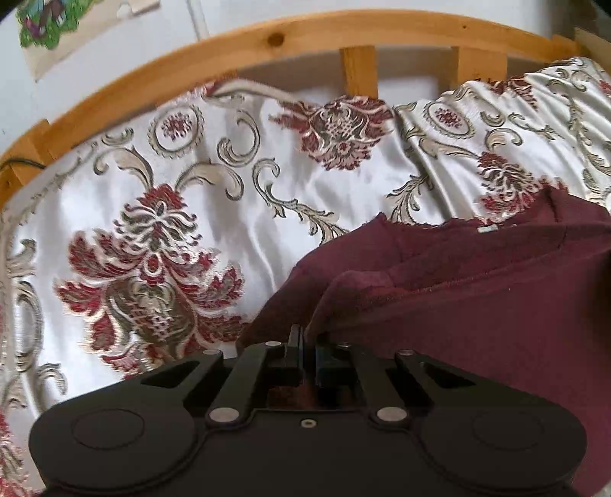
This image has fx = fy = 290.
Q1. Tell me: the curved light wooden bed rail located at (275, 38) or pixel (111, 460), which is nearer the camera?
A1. Pixel (111, 460).

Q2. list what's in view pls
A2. A black gripper, a maroon cloth, white patterned fabric, a curved wooden rail, a pale wall and part of a colourful picture on the wall.

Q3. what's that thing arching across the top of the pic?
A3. It's a curved light wooden rail, like the edge of a bed or crib.

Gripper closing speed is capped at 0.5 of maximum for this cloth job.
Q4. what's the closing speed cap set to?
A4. The closing speed is capped at 0.5 of maximum.

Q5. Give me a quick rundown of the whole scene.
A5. A black gripper is in front of a dark maroon cloth that lies on shiny white fabric with a red and gold floral pattern. Behind the fabric is a curved light wooden rail with short uprights, against a pale wall.

